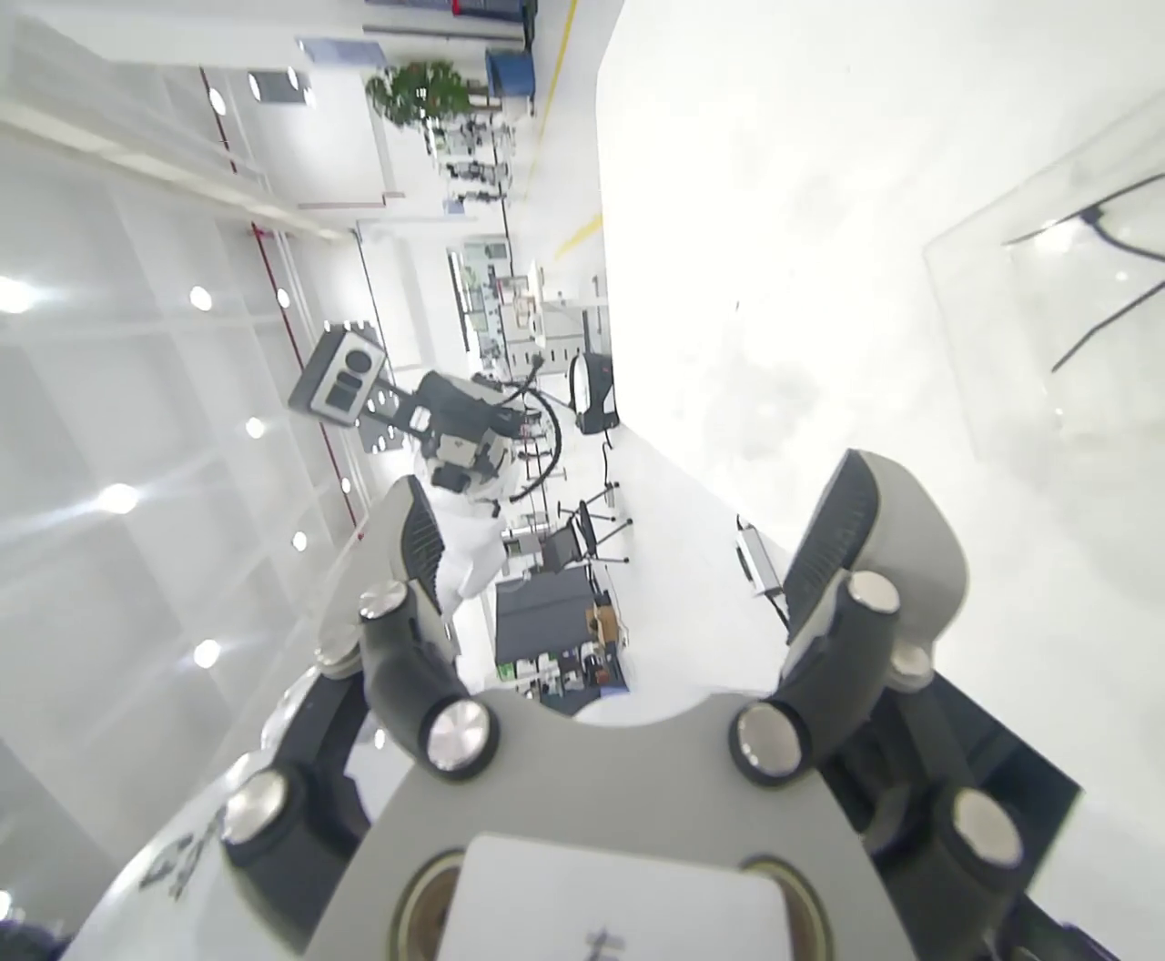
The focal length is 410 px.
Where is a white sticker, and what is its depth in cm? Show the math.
Location: (528, 899)
Endpoints: (454, 897), (782, 897)
Size in the image = 782 − 454 = 328 px
Real size ≈ 3.6 cm
Distance = focal length × real size ÷ size in the image = 410 × 3.6 ÷ 328 = 4.5 cm
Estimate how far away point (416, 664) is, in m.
0.07
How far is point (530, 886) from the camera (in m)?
0.04
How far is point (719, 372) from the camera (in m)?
0.42
